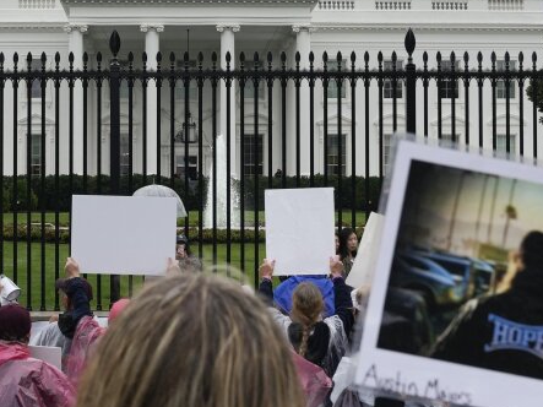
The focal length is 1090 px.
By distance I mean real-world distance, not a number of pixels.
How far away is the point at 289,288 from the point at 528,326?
21.2 ft

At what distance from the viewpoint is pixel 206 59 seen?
49.3m

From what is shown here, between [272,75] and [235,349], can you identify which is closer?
[235,349]

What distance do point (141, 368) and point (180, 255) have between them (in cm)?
811

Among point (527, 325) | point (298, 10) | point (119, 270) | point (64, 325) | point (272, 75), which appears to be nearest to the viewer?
point (527, 325)

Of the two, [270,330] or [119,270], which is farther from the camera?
[119,270]

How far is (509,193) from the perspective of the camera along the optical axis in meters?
1.64

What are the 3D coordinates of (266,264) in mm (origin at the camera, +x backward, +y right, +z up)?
(-7997, -39, -444)

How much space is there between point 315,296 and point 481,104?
19.6ft

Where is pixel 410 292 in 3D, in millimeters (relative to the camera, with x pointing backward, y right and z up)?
(-1667, 208, -134)

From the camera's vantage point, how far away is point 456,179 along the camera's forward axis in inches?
64.9

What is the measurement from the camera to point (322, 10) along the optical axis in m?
46.9

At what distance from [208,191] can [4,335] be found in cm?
2543

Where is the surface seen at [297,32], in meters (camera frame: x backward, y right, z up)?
(-45.09, 1.03, 7.02)

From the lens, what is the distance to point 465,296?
5.45 ft

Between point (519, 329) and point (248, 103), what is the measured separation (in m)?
40.1

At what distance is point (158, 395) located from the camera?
1.34 metres

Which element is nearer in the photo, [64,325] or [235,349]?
[235,349]

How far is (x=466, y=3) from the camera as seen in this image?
152ft

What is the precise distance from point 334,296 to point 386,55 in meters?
37.6

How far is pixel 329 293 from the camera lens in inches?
304

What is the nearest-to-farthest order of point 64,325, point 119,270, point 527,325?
point 527,325, point 64,325, point 119,270

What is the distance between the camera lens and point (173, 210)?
323 inches
